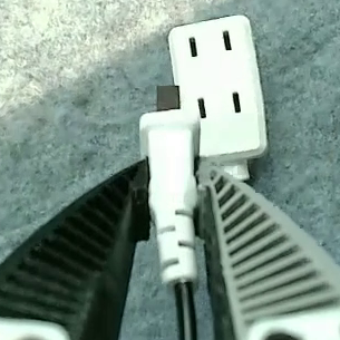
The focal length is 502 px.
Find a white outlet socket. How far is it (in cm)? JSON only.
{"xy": [216, 87], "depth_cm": 17.2}
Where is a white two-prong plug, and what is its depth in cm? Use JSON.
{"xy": [171, 172], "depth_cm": 12.3}
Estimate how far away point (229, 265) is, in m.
0.091
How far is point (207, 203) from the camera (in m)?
0.115
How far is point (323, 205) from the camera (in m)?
0.191
